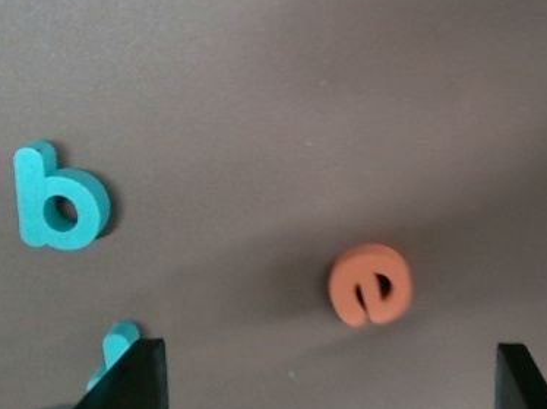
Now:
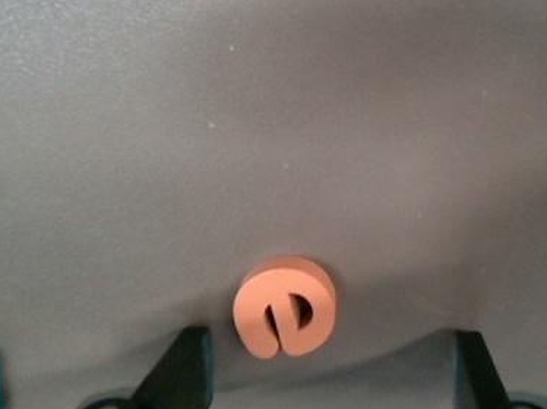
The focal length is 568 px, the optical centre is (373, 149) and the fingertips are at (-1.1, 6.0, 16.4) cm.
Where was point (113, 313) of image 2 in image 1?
[231, 291]
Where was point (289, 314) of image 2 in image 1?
[373, 290]
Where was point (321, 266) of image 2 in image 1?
[397, 250]
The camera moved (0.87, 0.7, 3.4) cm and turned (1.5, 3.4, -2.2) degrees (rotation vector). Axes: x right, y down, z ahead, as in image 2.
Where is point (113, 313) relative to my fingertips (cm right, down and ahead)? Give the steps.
In image 1: (231, 291)
Lens distortion: small
Without the rotation = (231, 291) rotated by (-1.5, -3.4, 2.2) degrees = (188, 303)
Disparity in x = 188 - 113 = 75 px
Pixels from centre = 188 - 373 = -185 px
Depth = (focal length * move right - pixels from centre * move ahead) / disparity = (568 * 0.87 - (-185) * 3.4) / 75 = (494.16 - (-629)) / 75 = 1123.16 / 75 = 15.0 cm
Right of the camera = (x - centre x) * depth / focal length = (113 - 373) * 15.0 / 568 = -6.9 cm
Down from the camera = (y - centre y) * depth / focal length = (313 - 149) * 15.0 / 568 = 4.3 cm
From the fingertips = (right, down, depth) - fingertips = (-6.9, 4.3, 15.0) - (-1.1, 6.0, 16.4) = (-5.8, -1.7, -1.4) cm
Is that point where the fingertips would close? no
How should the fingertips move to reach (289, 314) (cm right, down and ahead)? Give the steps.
In image 1: (373, 290)
Lens distortion: small
Without the rotation = (373, 290) rotated by (-1.5, -3.4, 2.2) degrees = (333, 305)
Disparity in x = 333 - 289 = 44 px
Pixels from centre = 333 - 373 = -40 px
Depth = (focal length * move right - pixels from centre * move ahead) / disparity = (568 * 0.87 - (-40) * 3.4) / 44 = (494.16 - (-136)) / 44 = 630.16 / 44 = 14.3 cm
Right of the camera = (x - centre x) * depth / focal length = (289 - 373) * 14.3 / 568 = -2.1 cm
Down from the camera = (y - centre y) * depth / focal length = (314 - 149) * 14.3 / 568 = 4.2 cm
From the fingertips = (right, down, depth) - fingertips = (-2.1, 4.2, 14.3) - (-1.1, 6.0, 16.4) = (-1.0, -1.8, -2.1) cm
Is that point where the fingertips would close? no
